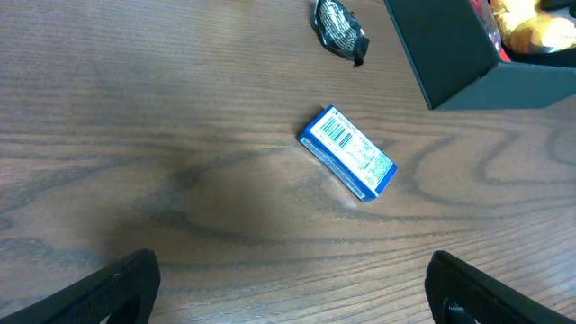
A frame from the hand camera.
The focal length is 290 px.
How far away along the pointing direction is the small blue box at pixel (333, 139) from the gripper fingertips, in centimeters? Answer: 14.1
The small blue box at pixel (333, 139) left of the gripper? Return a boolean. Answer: False
